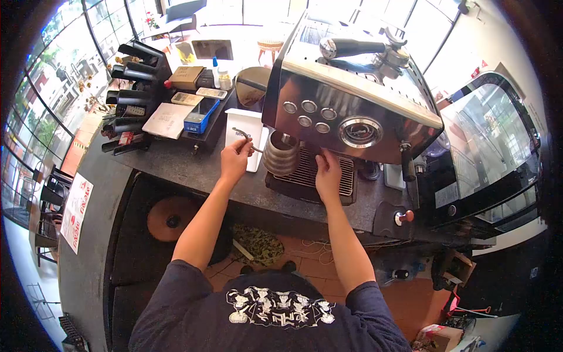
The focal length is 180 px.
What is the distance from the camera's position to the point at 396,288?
1.03 m

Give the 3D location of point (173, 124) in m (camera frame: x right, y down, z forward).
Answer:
(-0.407, -0.213, 0.597)

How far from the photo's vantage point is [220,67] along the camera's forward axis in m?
0.60

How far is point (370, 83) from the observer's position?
7.47 inches

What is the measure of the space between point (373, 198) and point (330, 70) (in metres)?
0.62

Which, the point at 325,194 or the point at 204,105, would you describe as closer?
the point at 325,194

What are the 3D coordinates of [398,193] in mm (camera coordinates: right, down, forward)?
(554, 67, 687)

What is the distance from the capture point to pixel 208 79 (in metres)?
0.67

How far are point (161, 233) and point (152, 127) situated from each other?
52.2 cm

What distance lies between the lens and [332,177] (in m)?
0.43

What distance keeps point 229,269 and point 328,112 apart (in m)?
1.38

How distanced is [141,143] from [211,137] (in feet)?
1.18

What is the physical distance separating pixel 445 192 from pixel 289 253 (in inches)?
48.04

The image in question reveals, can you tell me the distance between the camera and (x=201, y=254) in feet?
1.15

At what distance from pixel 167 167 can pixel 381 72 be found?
0.78 meters

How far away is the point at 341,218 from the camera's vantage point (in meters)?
0.41

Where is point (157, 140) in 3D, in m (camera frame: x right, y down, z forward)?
(-0.525, -0.167, 0.646)

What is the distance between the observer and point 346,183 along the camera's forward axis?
54.7 centimetres

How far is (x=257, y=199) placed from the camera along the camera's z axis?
636mm
